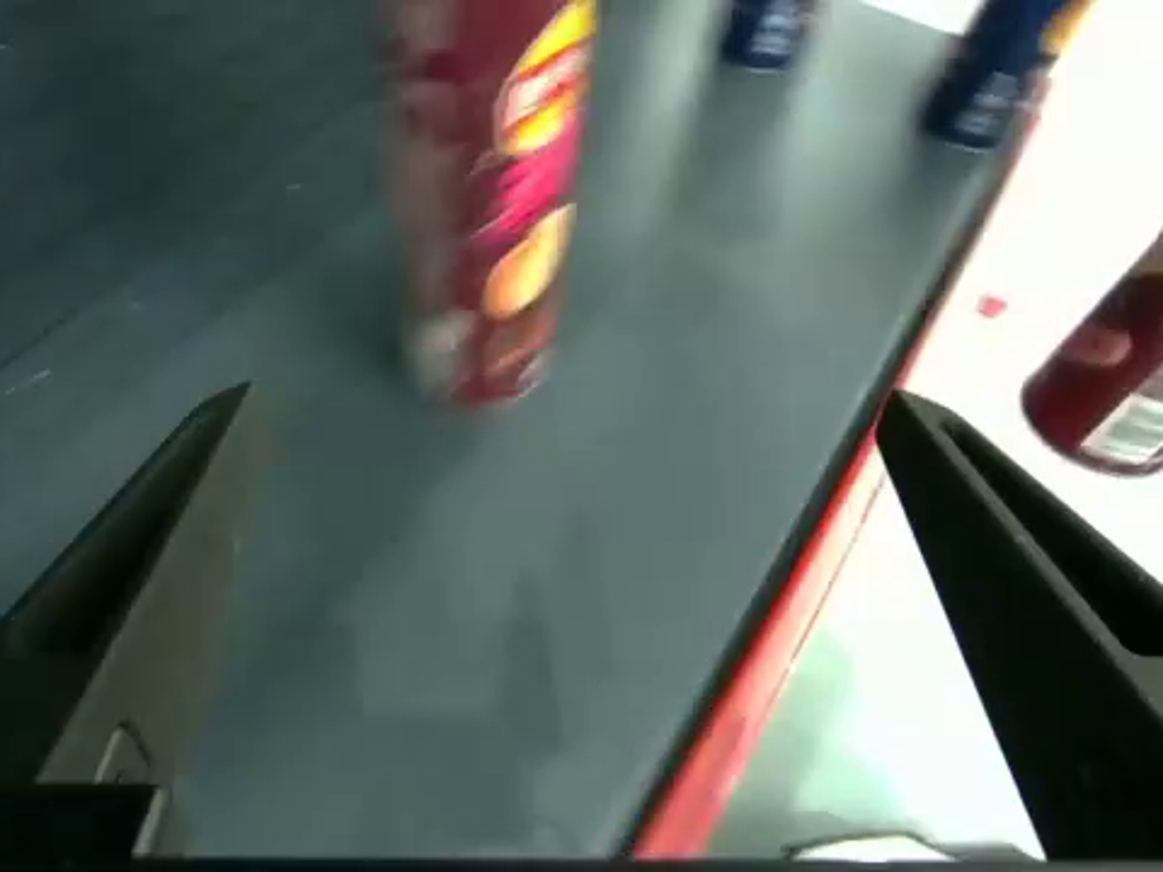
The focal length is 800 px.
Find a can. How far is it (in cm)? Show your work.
Position in the image: (747, 47)
Edge pixels: (725, 35), (805, 35)
Apparent span = 805 − 725 = 80 px
Actual span ≈ 5.1 cm
Distance = focal length × actual span ÷ apparent span = 800 × 5.1 ÷ 80 = 51.0 cm
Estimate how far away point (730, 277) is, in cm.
42.3
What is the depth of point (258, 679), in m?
0.301
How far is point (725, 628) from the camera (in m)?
0.313
